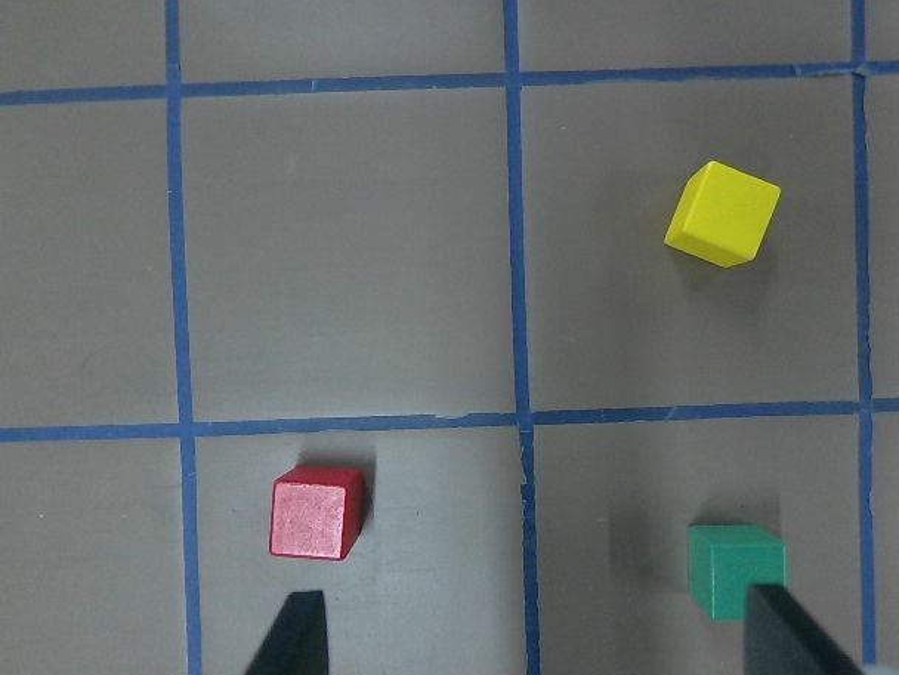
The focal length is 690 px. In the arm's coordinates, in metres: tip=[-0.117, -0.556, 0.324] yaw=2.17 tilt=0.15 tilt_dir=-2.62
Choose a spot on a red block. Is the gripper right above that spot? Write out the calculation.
Red block: pixel (317, 501)
Going straight down, the gripper lands at: (494, 455)
Gap right in the image ≈ -0.115 m
Gap up in the image ≈ -0.022 m
Image right, in the arm's axes = (cos(yaw), sin(yaw)) = (cos(2.17), sin(2.17)) = (-0.564, 0.826)
Image up, in the arm's axes = (-sin(yaw), cos(yaw)) = (-0.826, -0.564)
Move = gap right × image right + gap up × image up = -0.115 × (-0.564, 0.826) + (-0.022) × (-0.826, -0.564) = (0.083, -0.083) m
Target = tip + move = (-0.117, -0.556) + (0.083, -0.083) = (-0.034, -0.639) m
Length of the move = √(0.083² + (-0.083)²) = 0.117 m
Lined up (within 0.02 m)? 0.117 ≥ 0.02, so no
